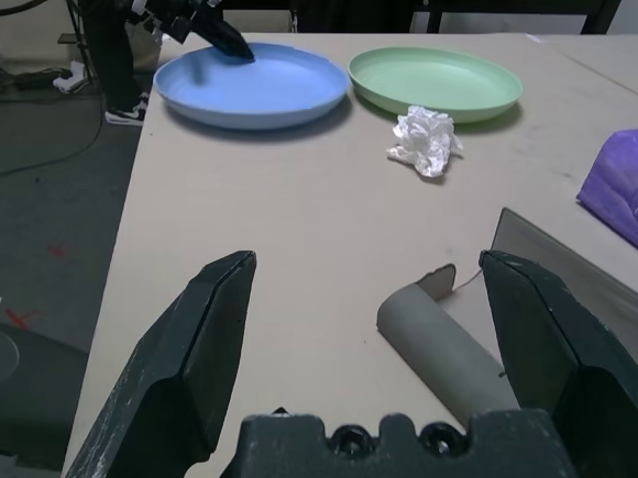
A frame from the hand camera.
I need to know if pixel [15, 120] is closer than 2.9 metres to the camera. Yes.
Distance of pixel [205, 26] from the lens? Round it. 0.46 metres.
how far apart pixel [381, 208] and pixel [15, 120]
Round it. 2.25 metres.
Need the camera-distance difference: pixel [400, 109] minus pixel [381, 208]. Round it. 0.10 metres.
